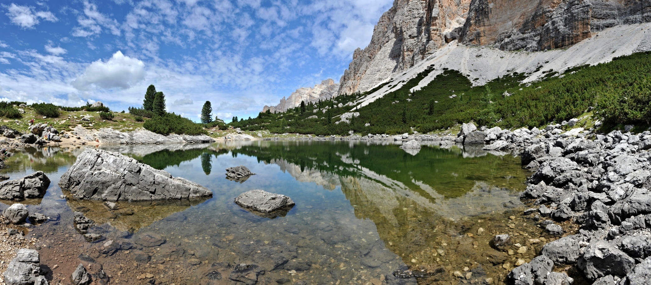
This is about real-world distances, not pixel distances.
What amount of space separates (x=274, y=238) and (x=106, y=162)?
36.3 ft

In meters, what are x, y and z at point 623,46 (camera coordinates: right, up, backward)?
(80.71, 26.10, -68.69)

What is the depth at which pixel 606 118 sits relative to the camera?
20.3 m

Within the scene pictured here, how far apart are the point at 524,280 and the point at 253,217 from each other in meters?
8.37

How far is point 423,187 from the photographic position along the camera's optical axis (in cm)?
1412

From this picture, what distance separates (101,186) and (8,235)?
5168 millimetres

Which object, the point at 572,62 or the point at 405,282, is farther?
the point at 572,62

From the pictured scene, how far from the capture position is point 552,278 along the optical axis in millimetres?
4945

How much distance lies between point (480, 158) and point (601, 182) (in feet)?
55.9

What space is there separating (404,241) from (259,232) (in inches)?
184

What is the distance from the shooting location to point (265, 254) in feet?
22.9

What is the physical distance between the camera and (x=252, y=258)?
6809mm

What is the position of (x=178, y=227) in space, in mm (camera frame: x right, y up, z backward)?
(-5155, -2978, -8898)

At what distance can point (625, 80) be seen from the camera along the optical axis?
33062mm

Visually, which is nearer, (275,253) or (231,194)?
(275,253)

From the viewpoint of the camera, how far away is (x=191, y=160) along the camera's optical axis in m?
26.7

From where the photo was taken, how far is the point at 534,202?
1009 cm

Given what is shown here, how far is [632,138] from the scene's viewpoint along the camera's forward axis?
530 inches

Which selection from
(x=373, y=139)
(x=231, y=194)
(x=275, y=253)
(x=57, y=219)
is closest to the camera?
(x=275, y=253)

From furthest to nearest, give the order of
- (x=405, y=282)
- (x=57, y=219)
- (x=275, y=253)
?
1. (x=57, y=219)
2. (x=275, y=253)
3. (x=405, y=282)

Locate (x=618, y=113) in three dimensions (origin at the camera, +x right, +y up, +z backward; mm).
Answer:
(21593, 2131, -18688)

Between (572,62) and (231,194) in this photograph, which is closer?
(231,194)

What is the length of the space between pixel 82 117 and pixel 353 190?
230 ft
